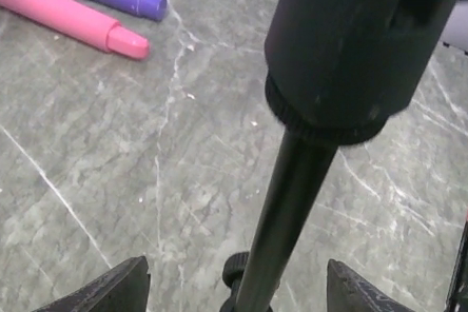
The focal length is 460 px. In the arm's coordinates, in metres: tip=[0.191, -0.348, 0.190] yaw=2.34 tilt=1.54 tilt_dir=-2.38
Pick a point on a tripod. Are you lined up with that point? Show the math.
Tripod: at (363, 12)
Spot straight below the gripper: (232, 285)
Offset right in the picture ≈ 0.003 m
Offset up in the picture ≈ -0.025 m, ignoring height (the point only appears above the landing spot because of the viewpoint)
Picture right, in the arm's axes = (cos(yaw), sin(yaw)) = (cos(2.34), sin(2.34)) = (-0.696, 0.718)
Picture up, in the arm's axes = (-sin(yaw), cos(yaw)) = (-0.718, -0.696)
Move = offset right × picture right + offset up × picture up = 0.003 × (-0.696, 0.718) + (-0.025) × (-0.718, -0.696) = (0.016, 0.020) m
Target = tip + move = (0.191, -0.348) + (0.016, 0.020) = (0.207, -0.328) m
Distance to move = √(0.016² + 0.020²) = 0.026 m
Lined up (within 0.02 m)? 0.026 ≥ 0.02, so no
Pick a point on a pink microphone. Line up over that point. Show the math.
Pink microphone: at (56, 6)
Spot straight below the gripper: (232, 285)
Offset right in the picture ≈ -0.172 m
Offset up in the picture ≈ 0.347 m
Picture right, in the arm's axes = (cos(yaw), sin(yaw)) = (cos(2.34), sin(2.34)) = (-0.696, 0.718)
Picture up, in the arm's axes = (-sin(yaw), cos(yaw)) = (-0.718, -0.696)
Move = offset right × picture right + offset up × picture up = -0.172 × (-0.696, 0.718) + 0.347 × (-0.718, -0.696) = (-0.129, -0.365) m
Target = tip + move = (0.191, -0.348) + (-0.129, -0.365) = (0.062, -0.713) m
Distance to move = √((-0.129)² + (-0.365)²) = 0.387 m
Lined up to begin with (within 0.02 m)? 0.387 ≥ 0.02, so no
